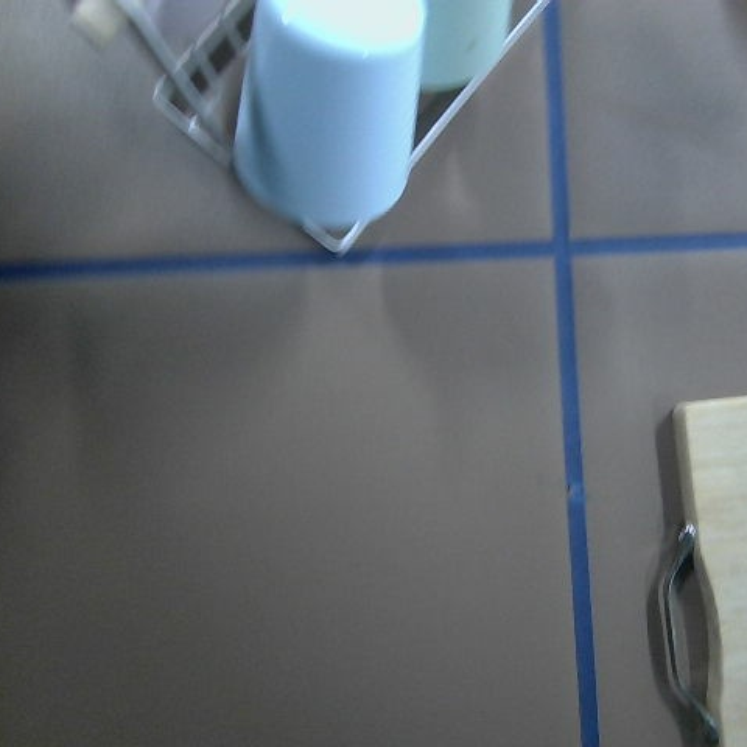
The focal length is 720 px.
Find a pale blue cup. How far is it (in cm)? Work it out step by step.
Location: (332, 77)
Edge pixels: (241, 100), (415, 118)
Apparent size = √((415 − 241)² + (118 − 100)²) = 175 px
Actual size ≈ 6.6 cm
Distance = focal length × actual size / apparent size = 720 × 6.6 / 175 = 27.2 cm
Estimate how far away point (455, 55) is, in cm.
29.9
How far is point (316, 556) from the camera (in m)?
0.388
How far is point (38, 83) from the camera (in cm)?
39.8
